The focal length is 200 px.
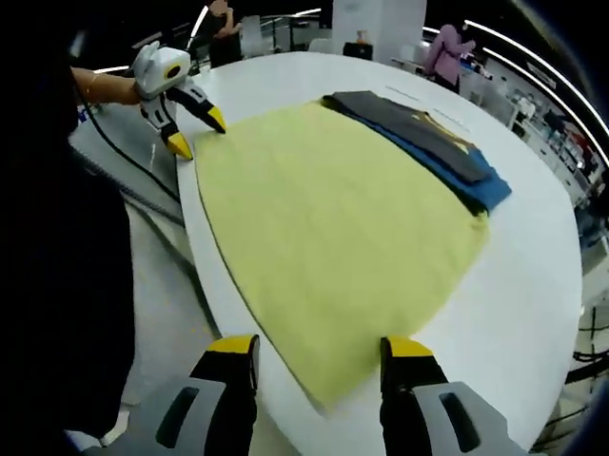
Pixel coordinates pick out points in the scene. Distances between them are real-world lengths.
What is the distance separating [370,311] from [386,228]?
7.1 centimetres

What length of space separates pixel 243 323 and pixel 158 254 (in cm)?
11.4

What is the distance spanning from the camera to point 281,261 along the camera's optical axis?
5.66 inches

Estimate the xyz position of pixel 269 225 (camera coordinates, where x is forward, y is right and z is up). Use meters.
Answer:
(0.161, -0.038, 0.016)

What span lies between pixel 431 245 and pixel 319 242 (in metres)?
0.095

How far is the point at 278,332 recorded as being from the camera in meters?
0.117

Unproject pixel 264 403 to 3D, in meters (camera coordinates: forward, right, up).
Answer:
(0.092, -0.032, -0.097)

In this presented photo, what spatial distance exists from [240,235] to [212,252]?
0.089 feet

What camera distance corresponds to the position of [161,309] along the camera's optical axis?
12.9 centimetres

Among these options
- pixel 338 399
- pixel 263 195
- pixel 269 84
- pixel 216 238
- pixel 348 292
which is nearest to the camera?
pixel 338 399

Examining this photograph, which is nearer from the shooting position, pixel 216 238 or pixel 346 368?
pixel 346 368

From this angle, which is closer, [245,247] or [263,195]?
[245,247]

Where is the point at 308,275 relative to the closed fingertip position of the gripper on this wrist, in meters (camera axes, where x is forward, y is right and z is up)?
(0.011, -0.016, 0.035)

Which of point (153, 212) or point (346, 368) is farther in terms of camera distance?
point (153, 212)

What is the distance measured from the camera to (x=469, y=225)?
164 mm

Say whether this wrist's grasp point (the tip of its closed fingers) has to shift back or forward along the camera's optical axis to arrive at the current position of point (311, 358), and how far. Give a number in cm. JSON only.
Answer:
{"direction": "back", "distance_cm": 1.9}

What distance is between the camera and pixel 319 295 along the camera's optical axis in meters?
0.131

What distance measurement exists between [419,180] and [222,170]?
22.3cm

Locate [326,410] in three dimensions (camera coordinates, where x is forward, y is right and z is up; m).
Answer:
(0.091, 0.006, -0.099)

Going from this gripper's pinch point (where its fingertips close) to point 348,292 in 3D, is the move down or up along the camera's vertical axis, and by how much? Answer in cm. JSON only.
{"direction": "up", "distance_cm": 2.4}

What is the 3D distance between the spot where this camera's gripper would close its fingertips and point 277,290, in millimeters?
45

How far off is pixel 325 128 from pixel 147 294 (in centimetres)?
28.6

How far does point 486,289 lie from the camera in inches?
5.13

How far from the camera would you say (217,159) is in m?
0.216

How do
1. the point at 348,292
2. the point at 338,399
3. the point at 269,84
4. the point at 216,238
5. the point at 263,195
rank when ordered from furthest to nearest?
the point at 269,84, the point at 263,195, the point at 216,238, the point at 348,292, the point at 338,399

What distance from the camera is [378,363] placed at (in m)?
0.106

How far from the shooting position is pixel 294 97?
33.7 cm
